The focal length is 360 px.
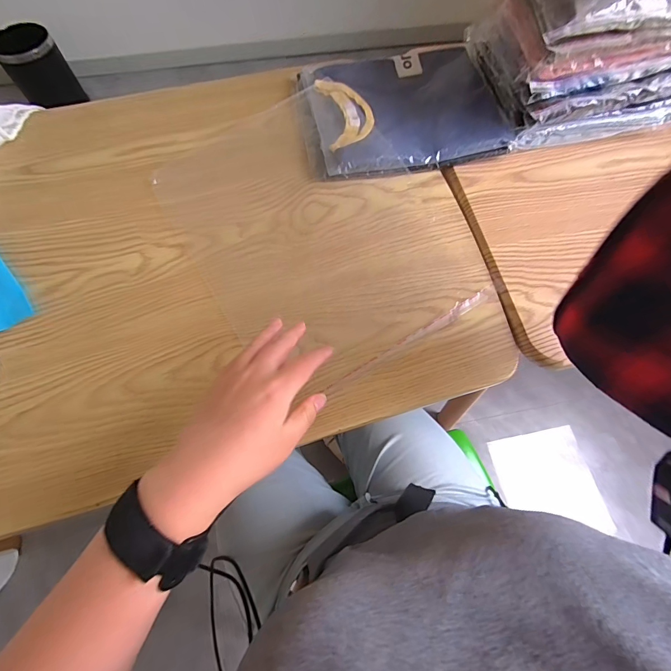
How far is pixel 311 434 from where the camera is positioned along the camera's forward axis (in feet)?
1.215

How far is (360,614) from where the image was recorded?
0.199m

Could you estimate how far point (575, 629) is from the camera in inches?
6.75

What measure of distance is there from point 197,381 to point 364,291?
0.718 ft

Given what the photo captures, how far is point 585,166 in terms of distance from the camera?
0.535 meters

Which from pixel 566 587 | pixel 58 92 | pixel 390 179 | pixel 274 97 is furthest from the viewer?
pixel 58 92

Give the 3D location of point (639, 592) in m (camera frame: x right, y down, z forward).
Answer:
(0.155, 0.131, 0.183)

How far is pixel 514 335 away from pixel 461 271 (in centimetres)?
10.1

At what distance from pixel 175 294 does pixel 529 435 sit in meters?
1.138

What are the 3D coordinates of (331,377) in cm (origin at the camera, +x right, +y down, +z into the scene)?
(-0.5, 4.6, 39.7)

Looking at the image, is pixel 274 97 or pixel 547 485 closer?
pixel 274 97

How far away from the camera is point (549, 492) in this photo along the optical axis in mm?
1126

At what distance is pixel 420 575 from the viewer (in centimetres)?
21.9

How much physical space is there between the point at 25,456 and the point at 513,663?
44.5 cm

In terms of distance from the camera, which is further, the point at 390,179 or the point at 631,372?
the point at 390,179

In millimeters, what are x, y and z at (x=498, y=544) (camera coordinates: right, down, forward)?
(102, 131, 224)

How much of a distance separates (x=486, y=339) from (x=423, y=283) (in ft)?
0.326

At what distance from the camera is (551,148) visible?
53.4cm

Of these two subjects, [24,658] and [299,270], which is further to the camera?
[299,270]

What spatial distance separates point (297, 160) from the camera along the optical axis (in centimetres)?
51.0

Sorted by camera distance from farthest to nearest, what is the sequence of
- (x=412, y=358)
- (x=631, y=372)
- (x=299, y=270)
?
1. (x=299, y=270)
2. (x=412, y=358)
3. (x=631, y=372)

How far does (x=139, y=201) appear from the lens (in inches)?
18.89

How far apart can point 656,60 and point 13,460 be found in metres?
0.872
